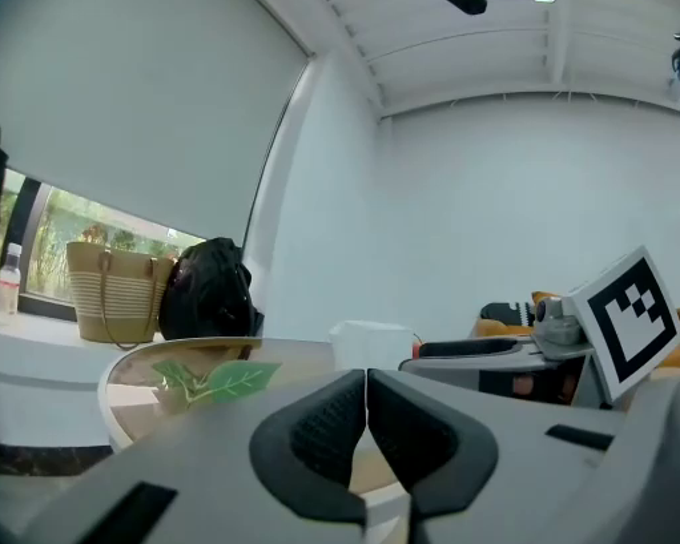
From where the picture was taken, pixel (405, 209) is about 176.7 centimetres away.
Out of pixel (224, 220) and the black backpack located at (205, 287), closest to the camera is the black backpack located at (205, 287).
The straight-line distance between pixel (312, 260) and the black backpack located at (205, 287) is 58.8 centimetres.
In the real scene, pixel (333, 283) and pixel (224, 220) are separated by 67.8 centimetres, point to point.
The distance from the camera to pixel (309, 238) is 104.0 centimetres.
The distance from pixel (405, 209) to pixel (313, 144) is 105.7 centimetres.
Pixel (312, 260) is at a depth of 105.6 centimetres.
